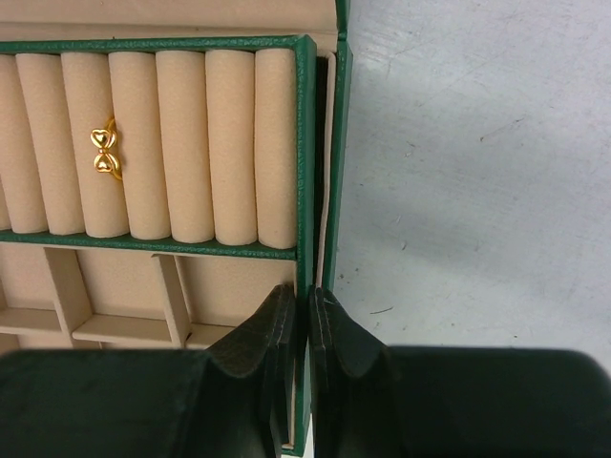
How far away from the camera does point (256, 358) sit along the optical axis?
72mm

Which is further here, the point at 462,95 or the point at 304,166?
the point at 462,95

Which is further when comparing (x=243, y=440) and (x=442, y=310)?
(x=442, y=310)

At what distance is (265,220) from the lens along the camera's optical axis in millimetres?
121

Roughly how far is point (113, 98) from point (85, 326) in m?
0.097

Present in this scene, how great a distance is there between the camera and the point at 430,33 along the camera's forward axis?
0.173 metres

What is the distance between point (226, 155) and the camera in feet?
0.385

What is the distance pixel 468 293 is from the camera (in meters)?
0.215

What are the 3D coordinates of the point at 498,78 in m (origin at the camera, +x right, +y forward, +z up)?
(0.092, 0.175, 0.070)

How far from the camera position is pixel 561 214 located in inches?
7.55

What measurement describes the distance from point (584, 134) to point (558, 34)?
0.156ft

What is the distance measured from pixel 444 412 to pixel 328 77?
119 millimetres

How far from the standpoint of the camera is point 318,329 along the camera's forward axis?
3.64 inches

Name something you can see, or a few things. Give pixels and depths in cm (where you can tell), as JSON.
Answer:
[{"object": "small gold ring", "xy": [106, 154]}, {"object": "small green tray", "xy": [304, 143], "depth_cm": 11.2}]

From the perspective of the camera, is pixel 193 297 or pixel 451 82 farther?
pixel 451 82

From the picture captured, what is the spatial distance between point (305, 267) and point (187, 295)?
0.195ft

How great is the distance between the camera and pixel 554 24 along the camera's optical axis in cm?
16.5

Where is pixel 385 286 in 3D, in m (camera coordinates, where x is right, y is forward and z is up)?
(0.048, 0.221, -0.035)
